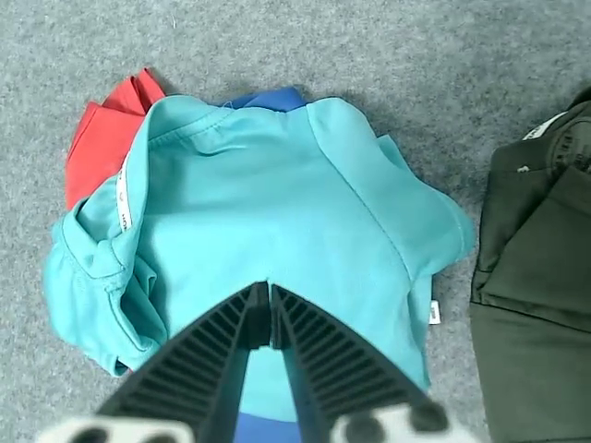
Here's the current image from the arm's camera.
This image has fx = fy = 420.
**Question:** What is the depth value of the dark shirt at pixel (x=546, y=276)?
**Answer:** 9.7 inches

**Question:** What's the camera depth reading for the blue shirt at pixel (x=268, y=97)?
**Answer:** 10.6 inches

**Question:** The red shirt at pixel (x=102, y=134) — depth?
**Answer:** 11.8 inches

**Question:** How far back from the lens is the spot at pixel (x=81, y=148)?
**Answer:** 11.9 inches

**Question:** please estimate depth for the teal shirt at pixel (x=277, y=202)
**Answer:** 7.9 inches

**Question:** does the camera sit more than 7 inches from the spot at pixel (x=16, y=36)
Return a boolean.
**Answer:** True

